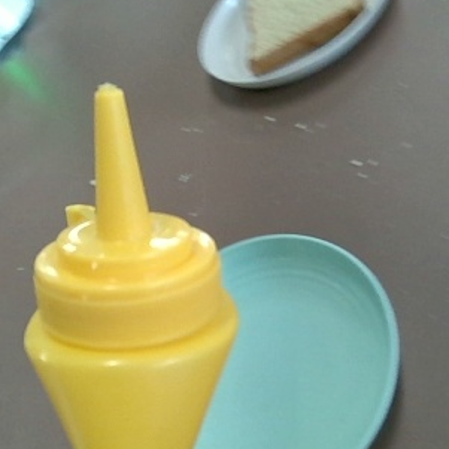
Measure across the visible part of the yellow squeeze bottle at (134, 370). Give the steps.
Real span ≈ 3.7 cm
Endpoints: (25, 342), (212, 390)
Apparent span = √((212 - 25)² + (390 - 342)²) = 193 px
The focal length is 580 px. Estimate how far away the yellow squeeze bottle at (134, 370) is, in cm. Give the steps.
Distance from the camera = focal length × real span / apparent span = 580 × 3.7 / 193 = 11.1 cm
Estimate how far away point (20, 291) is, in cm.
60.1
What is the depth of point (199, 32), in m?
0.663
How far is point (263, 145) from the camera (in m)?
0.509
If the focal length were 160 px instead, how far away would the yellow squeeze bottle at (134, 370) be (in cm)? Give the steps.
Distance from the camera = focal length × real span / apparent span = 160 × 3.7 / 193 = 3.1 cm
